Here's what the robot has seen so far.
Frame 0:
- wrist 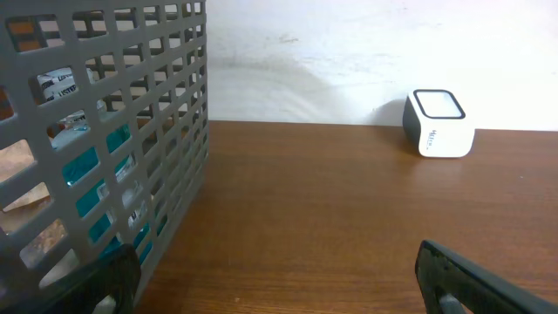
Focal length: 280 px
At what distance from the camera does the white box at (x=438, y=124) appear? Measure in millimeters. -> 471 millimetres
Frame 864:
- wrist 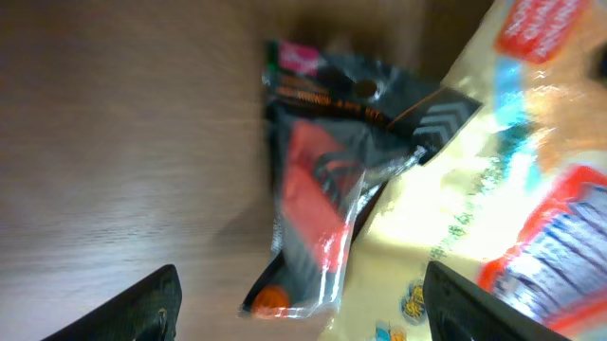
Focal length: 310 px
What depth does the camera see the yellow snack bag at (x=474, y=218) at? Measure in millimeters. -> 130 millimetres
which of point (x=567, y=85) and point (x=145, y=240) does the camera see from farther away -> Point (x=145, y=240)
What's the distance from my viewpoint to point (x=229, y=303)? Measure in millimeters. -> 197 millimetres
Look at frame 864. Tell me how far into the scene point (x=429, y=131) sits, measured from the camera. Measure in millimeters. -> 115 millimetres
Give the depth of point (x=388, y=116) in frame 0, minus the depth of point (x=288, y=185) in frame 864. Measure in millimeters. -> 492 millimetres
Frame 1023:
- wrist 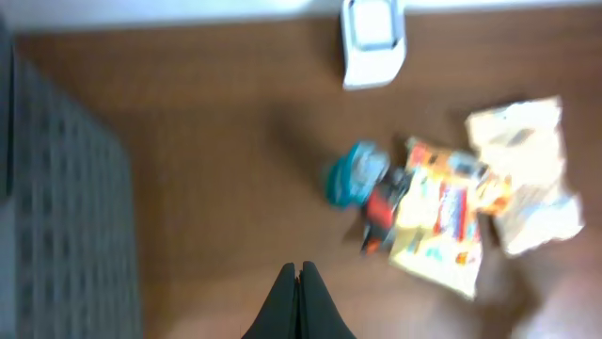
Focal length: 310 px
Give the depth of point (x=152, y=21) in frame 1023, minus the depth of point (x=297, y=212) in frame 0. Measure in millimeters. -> 148 millimetres
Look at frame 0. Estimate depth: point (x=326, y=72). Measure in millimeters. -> 584 millimetres
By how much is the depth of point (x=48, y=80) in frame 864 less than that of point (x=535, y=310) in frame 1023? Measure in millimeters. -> 338 millimetres
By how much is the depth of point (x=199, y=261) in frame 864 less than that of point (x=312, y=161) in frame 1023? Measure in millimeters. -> 311 millimetres
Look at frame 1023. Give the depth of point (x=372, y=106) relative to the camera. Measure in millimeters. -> 516 millimetres
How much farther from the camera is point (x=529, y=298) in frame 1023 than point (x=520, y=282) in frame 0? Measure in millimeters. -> 197 millimetres
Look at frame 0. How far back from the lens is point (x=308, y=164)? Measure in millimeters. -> 475 millimetres
